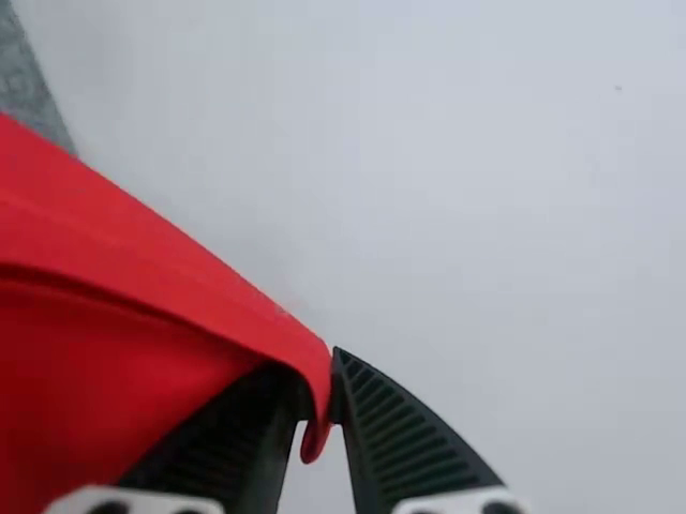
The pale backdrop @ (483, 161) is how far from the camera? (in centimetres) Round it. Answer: 25
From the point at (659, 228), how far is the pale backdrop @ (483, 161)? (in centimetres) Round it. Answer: 9
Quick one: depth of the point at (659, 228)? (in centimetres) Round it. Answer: 24
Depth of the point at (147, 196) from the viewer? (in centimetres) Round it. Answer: 31
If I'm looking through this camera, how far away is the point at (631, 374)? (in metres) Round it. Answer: 0.27
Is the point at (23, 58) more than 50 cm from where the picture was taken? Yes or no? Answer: No
